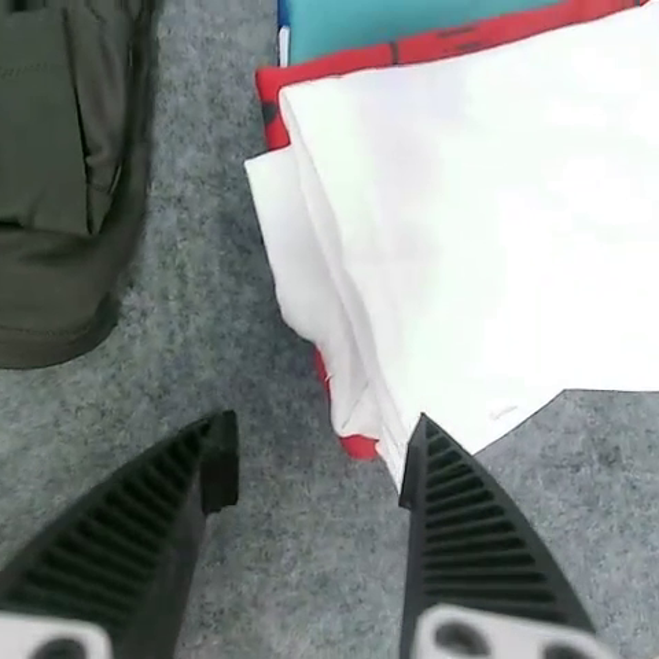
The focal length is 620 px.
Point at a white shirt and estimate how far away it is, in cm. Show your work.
Location: (486, 206)
Edges: (455, 56), (539, 409)
Size in the image = √((539 − 455)² + (409 − 56)²) = 363 px
Actual size ≈ 13.3 cm
Depth = focal length × actual size ÷ size in the image = 620 × 13.3 ÷ 363 = 22.7 cm
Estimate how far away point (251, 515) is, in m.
0.247
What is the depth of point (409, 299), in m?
0.201
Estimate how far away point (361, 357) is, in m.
0.201
